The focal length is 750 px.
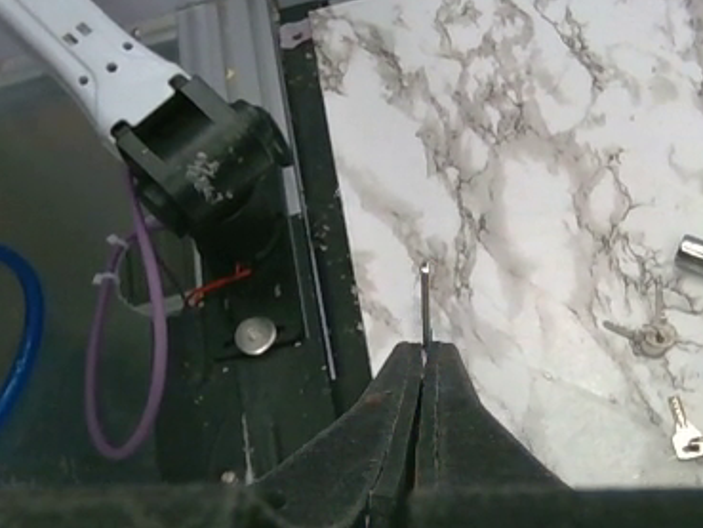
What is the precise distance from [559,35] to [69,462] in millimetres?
504

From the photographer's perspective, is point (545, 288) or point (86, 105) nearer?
point (86, 105)

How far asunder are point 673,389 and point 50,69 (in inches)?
17.29

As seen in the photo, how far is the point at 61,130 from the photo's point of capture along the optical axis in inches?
27.80

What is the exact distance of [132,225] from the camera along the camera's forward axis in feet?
2.068

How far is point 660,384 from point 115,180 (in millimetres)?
466

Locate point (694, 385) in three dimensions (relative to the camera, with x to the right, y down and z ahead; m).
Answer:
(0.218, 0.078, 0.452)

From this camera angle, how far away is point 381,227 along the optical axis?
57.4 cm

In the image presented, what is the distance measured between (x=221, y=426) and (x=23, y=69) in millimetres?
433

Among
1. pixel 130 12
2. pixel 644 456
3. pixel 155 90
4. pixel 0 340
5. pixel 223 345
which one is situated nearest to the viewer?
pixel 644 456

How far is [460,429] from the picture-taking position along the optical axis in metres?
0.096

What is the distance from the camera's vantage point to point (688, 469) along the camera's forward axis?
429 mm

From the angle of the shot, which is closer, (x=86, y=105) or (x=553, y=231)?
(x=86, y=105)

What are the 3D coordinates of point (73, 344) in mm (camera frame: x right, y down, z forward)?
(-203, 59, 587)

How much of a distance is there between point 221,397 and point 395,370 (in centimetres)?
42.5

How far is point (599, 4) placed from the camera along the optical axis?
63.4cm

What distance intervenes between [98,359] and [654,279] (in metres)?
0.403

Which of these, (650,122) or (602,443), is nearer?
(602,443)

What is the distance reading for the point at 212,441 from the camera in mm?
518

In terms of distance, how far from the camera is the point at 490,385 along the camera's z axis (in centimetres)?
48.9

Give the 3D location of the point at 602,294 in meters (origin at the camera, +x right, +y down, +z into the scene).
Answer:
(0.174, 0.021, 0.500)

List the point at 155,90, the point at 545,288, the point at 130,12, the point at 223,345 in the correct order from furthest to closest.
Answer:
1. the point at 130,12
2. the point at 223,345
3. the point at 545,288
4. the point at 155,90

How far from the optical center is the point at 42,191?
0.673 m
